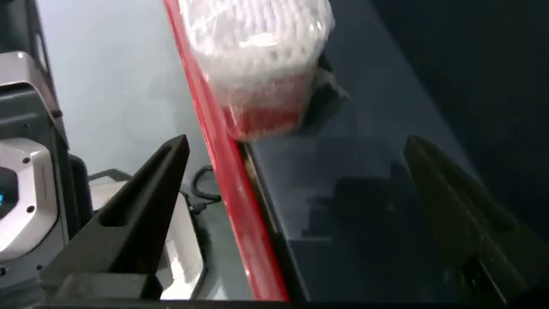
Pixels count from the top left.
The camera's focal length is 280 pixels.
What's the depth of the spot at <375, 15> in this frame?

The spot at <375, 15> lies at roughly 22.6 cm from the camera.

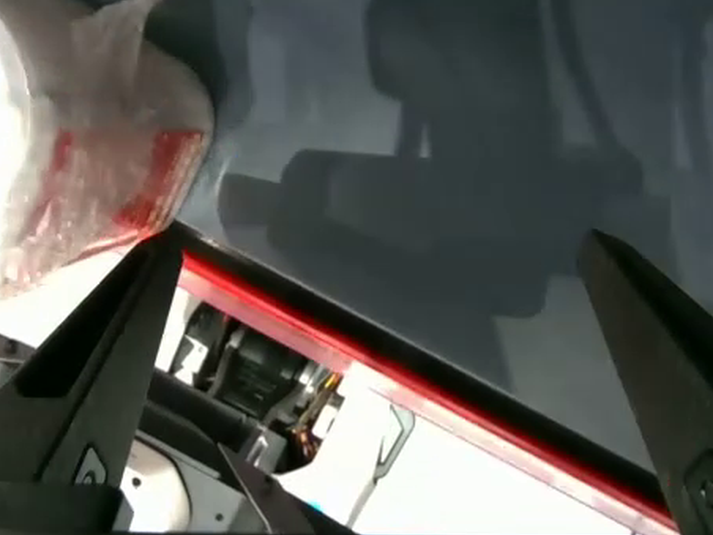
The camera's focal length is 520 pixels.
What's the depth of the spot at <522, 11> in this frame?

The spot at <522, 11> lies at roughly 13.3 cm from the camera.

